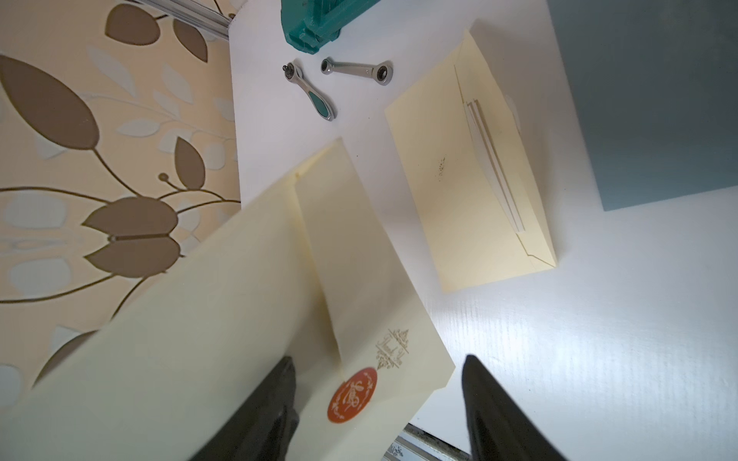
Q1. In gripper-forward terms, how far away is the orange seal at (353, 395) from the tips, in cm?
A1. Ignoring sideways offset, the orange seal at (353, 395) is ahead of the fingertips along the approach axis by 1.3 cm.

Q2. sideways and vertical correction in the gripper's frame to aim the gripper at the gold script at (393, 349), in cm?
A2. To line the gripper up with the gold script at (393, 349) in its own frame, it should move 0.9 cm to the right and 2.7 cm down.

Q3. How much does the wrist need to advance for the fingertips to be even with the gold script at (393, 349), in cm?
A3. The forward offset of the gold script at (393, 349) from the gripper's fingertips along the gripper's axis is 3.2 cm.

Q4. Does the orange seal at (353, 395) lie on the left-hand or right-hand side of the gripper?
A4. In the photo, the orange seal at (353, 395) is found to the left of the gripper.

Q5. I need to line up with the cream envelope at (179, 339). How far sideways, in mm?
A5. The horizontal offset in the image from the tool tip to the cream envelope at (179, 339) is 60 mm to the left.

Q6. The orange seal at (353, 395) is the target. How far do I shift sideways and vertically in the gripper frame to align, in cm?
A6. The in-plane displacement from the gripper axis to the orange seal at (353, 395) amounts to 1.1 cm to the left and 3.3 cm down.

